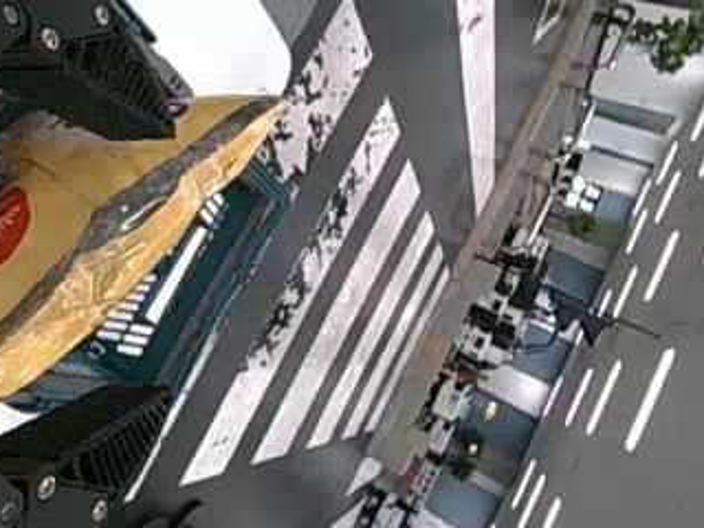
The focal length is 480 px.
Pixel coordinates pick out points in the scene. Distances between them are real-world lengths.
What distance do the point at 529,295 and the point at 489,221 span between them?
3730 millimetres

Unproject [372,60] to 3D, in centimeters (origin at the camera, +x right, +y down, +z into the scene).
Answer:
(10.0, -98.1, 228.7)

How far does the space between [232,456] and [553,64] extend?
650.3 centimetres

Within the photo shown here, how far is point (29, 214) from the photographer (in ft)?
0.611

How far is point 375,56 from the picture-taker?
2.282 metres

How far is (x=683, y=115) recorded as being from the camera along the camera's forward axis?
11.907 m

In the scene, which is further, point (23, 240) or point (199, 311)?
point (199, 311)

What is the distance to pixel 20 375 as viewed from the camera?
0.612 feet

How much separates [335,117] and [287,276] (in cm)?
81.1

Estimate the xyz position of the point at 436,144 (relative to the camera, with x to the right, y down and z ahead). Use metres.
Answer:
(0.643, -0.914, 3.635)

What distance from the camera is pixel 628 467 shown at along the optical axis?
5.208 metres

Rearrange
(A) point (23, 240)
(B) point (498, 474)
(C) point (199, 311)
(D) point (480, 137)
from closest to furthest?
(A) point (23, 240) < (C) point (199, 311) < (D) point (480, 137) < (B) point (498, 474)

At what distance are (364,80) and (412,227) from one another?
181.4 cm

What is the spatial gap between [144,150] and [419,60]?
2.806 meters

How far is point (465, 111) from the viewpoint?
392.0 cm

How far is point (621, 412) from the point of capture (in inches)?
253.73

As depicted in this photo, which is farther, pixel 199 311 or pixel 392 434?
pixel 392 434

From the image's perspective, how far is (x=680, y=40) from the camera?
259.81 inches

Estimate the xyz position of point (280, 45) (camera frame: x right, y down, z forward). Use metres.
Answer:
(-0.086, -0.263, 0.568)

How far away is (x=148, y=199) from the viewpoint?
0.200m

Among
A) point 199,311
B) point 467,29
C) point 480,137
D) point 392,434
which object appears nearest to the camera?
point 199,311

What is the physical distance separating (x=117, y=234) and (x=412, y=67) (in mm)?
2788

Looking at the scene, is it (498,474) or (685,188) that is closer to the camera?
(685,188)
